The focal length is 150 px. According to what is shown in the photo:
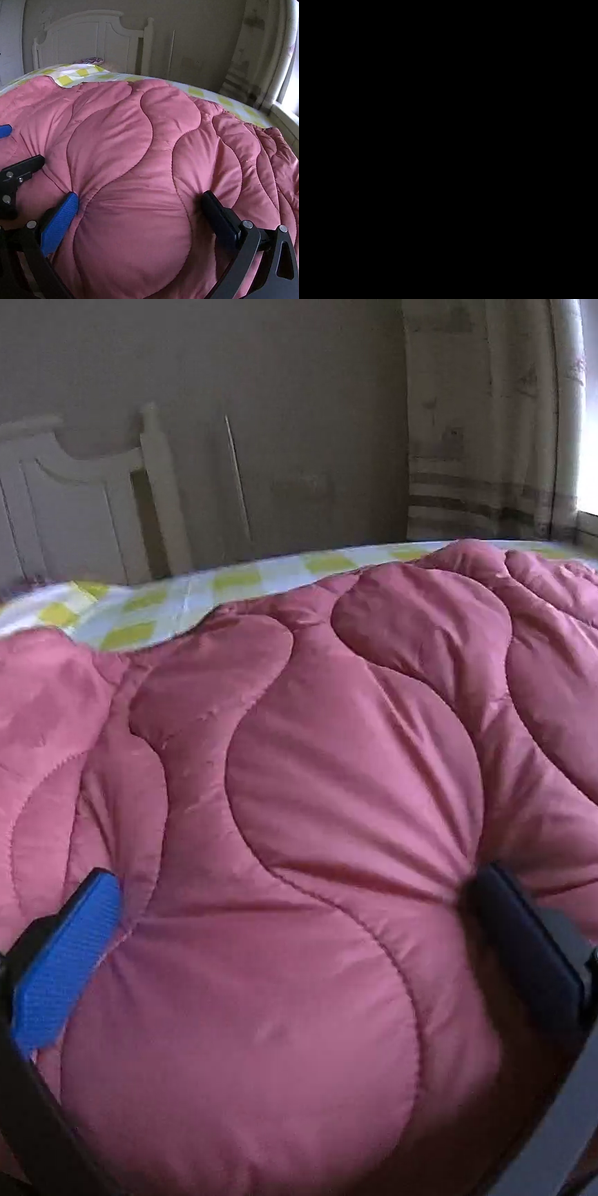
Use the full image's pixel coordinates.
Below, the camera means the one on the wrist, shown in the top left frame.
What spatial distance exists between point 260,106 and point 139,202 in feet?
2.522

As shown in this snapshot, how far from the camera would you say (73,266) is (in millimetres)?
64

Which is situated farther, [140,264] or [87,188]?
[87,188]

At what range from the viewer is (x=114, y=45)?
4.058 feet

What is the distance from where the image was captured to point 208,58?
3.652ft

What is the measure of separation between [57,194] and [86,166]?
3.5 centimetres

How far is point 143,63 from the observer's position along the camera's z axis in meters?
1.303

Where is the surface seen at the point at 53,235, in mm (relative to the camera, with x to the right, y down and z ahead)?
(-53, 48, 58)

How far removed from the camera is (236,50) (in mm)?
793

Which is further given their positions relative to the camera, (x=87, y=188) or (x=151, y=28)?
(x=151, y=28)

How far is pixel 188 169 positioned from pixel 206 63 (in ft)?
4.650

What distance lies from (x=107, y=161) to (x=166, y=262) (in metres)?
0.089

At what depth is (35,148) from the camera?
5.07 inches

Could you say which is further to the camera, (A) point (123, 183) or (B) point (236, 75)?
(B) point (236, 75)

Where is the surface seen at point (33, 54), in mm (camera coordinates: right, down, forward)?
(-1689, -1449, 1309)

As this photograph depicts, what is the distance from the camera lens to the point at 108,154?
0.120 metres

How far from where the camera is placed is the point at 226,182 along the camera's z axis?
118 mm
